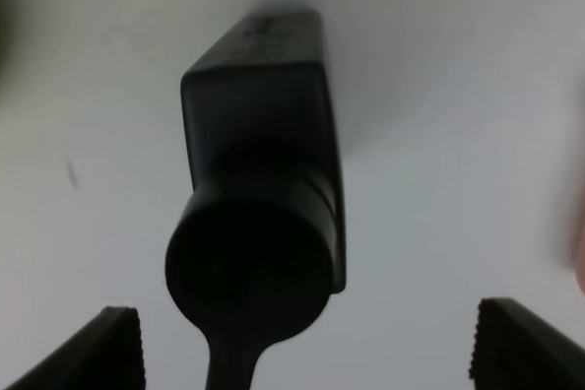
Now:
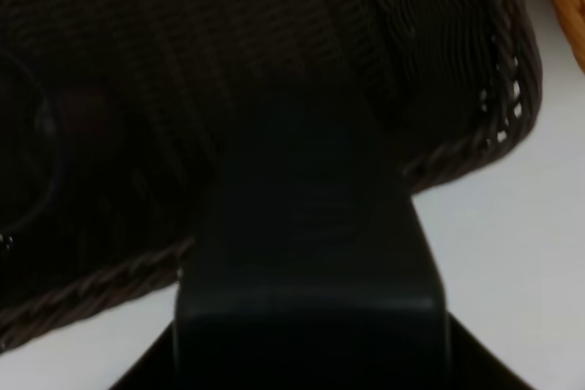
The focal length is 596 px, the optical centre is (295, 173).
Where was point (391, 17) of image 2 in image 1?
out of view
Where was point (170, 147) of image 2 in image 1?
out of view
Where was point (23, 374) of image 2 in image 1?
out of view
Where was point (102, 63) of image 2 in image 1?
out of view
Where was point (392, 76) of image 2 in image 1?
out of view
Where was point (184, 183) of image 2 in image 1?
out of view
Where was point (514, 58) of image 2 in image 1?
out of view
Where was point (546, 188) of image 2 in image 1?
out of view
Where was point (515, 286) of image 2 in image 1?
out of view
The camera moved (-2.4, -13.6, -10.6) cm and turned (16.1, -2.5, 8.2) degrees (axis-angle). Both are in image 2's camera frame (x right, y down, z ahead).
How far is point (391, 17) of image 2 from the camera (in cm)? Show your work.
Match in image 1: out of view, so can't triangulate
Depth by eye ≈ 31.0 cm
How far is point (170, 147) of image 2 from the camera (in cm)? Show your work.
Match in image 1: out of view, so can't triangulate
Depth by eye ≈ 32.3 cm
